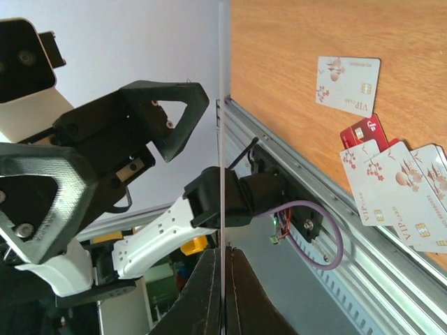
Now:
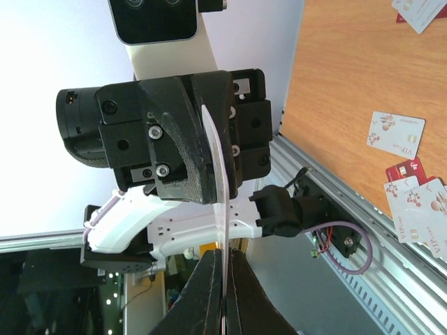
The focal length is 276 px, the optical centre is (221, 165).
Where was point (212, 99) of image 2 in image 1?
moved
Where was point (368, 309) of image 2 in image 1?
[337, 300]
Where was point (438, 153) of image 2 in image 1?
[401, 105]
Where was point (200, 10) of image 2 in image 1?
moved
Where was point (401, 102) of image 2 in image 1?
[349, 38]
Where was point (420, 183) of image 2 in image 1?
[381, 149]
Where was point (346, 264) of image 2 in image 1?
[310, 250]
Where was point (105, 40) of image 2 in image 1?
out of view
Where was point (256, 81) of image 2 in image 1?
moved
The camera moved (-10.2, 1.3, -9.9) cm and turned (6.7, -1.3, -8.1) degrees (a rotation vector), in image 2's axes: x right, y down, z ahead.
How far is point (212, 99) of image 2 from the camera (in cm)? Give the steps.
In image 1: it moved, so can't triangulate
Depth by eye ~ 12.1 cm
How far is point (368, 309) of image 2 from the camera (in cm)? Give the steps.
In image 1: (337, 300)
Lens distortion: small
With the camera's turn undone = (337, 300) rotated by (-6.7, 1.3, 8.1) degrees = (329, 361)
Shift in y = 361 - 309 = 52 px
Pixels from centre = 361 - 165 = 196 px
Depth = (focal length * move down - pixels from centre * move ahead) / shift = (276 * 1.3 - 196 * (-9.9)) / 52 = (358.8 - (-1940.4)) / 52 = 2299.2 / 52 = 44.2 cm
